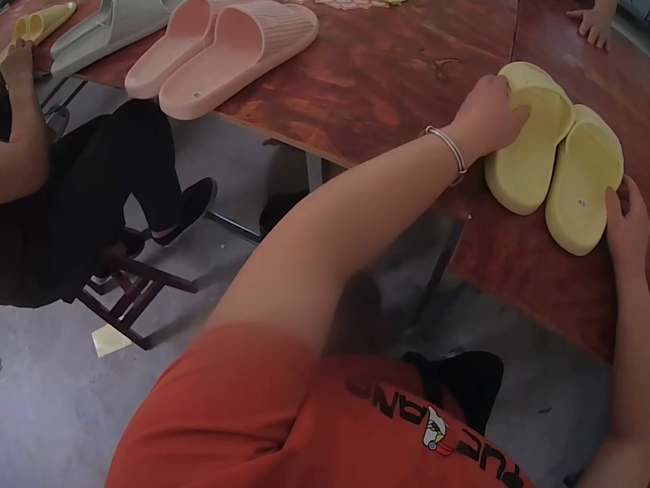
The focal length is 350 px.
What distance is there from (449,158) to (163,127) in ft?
2.006

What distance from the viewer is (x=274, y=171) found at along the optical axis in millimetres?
1295

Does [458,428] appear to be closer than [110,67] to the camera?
Yes

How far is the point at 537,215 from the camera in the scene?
31.8cm

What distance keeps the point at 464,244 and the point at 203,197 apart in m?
0.800

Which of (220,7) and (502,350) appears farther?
(502,350)

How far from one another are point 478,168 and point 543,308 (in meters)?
0.156

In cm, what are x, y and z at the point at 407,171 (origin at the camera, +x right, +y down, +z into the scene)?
(6.6, -5.7, 26.3)

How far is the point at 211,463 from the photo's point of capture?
0.419 feet

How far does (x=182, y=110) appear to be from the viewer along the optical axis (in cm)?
35.4

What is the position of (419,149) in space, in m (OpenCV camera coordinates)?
(0.079, -0.077, 0.270)

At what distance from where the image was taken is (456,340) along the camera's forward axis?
993 millimetres

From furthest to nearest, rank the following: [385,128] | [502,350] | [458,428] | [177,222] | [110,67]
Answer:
[502,350] → [177,222] → [110,67] → [385,128] → [458,428]

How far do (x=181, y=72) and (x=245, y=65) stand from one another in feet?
0.262

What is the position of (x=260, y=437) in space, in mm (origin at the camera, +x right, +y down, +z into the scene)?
(-30, 96, 149)

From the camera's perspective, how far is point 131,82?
364 mm

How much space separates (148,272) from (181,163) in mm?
472

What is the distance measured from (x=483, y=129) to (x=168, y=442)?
346 millimetres

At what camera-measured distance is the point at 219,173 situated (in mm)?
1140

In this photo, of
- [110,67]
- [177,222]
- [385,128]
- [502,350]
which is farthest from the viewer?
[502,350]

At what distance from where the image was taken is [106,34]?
16.93 inches

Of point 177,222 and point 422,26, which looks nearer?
point 422,26

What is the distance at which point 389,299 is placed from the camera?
100.5 cm
